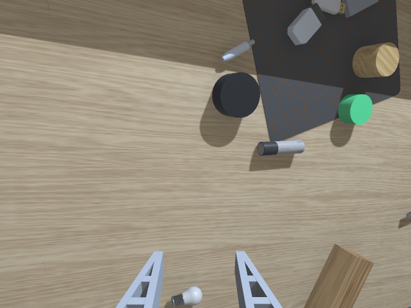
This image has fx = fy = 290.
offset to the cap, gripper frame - 4.2 centimeters to the right; 4.0 centimeters up; 22.5 centimeters forward
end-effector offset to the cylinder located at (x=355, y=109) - 21.9 centimeters to the right; 0.7 centimeters up; 29.0 centimeters forward
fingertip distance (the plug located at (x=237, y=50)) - 26.6 centimeters
